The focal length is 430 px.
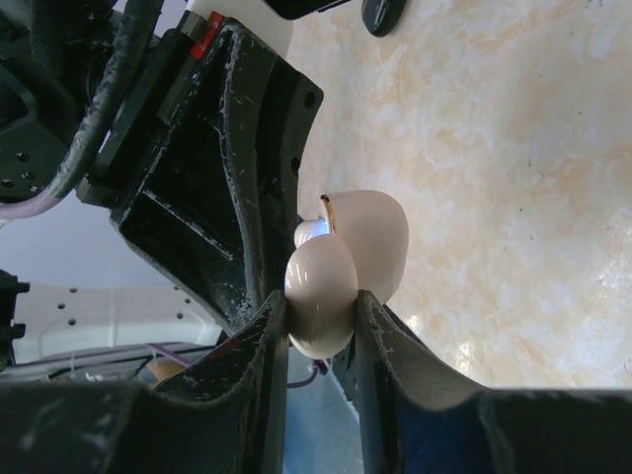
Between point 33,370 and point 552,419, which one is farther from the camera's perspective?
point 33,370

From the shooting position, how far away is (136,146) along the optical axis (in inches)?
7.08

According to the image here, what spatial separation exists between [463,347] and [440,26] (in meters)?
0.248

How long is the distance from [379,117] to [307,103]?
0.228 metres

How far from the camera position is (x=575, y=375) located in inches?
9.27

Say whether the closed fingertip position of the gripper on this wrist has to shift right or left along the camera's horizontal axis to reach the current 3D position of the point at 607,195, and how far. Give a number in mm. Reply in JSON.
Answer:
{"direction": "right", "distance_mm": 147}

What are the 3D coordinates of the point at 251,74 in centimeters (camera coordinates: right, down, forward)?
(-2.5, -6.5, 17.1)

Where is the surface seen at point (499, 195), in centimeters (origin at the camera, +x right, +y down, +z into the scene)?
(12.3, -2.8, 28.0)

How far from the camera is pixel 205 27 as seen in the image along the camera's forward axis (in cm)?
17.0

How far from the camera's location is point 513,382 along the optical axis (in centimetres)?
28.0

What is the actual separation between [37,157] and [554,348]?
1.027 feet

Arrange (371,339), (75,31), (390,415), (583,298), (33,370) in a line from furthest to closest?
(33,370)
(583,298)
(75,31)
(371,339)
(390,415)

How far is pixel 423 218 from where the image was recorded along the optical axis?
0.364m

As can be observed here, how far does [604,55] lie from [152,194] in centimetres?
22.7

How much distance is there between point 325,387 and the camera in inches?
23.65

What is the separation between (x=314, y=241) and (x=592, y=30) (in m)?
0.198

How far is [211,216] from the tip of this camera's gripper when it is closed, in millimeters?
61

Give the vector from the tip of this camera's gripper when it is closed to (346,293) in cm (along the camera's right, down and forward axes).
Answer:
(0.6, -0.5, -2.3)

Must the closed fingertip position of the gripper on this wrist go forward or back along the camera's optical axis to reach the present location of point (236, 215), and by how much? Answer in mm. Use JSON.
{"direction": "forward", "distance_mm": 23}

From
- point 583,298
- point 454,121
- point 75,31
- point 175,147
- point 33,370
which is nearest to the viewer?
point 175,147

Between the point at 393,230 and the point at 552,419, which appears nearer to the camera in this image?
the point at 552,419

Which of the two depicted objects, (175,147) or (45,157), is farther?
(45,157)

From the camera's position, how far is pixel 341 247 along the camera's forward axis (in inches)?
5.03

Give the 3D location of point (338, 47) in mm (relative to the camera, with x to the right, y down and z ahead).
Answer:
(26, -219, 495)

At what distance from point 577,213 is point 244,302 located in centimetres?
18.8

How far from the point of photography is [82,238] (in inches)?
29.02

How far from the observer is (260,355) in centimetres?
9.0
